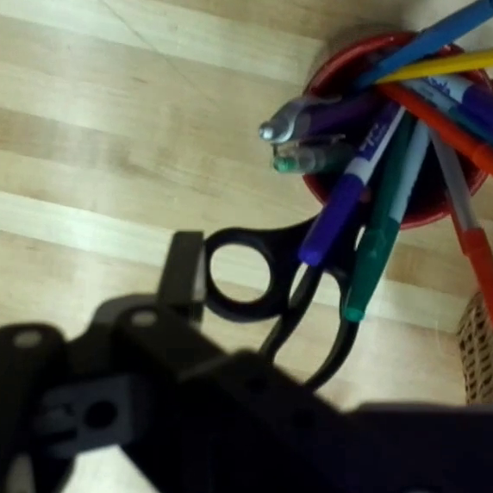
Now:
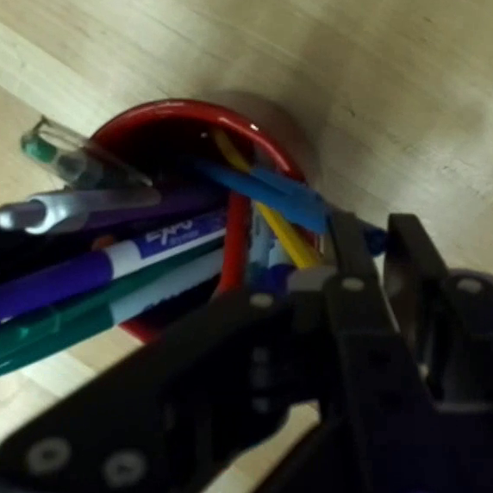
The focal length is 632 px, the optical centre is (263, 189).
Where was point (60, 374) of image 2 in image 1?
hidden
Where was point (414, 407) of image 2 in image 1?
on the gripper
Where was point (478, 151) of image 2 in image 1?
out of view
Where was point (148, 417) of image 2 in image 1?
on the gripper
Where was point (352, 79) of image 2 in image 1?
out of view
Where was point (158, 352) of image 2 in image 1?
on the gripper
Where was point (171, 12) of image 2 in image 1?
out of view
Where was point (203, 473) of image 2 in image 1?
on the gripper
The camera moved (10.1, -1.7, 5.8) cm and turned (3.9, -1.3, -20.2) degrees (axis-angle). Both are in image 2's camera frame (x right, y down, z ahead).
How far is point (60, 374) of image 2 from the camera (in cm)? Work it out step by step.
In image 1: hidden, so can't triangulate
Depth by eye ≈ 33.3 cm
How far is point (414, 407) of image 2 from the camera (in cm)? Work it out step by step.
In image 1: it moves with the camera, so can't triangulate
Depth by eye ≈ 8.6 cm
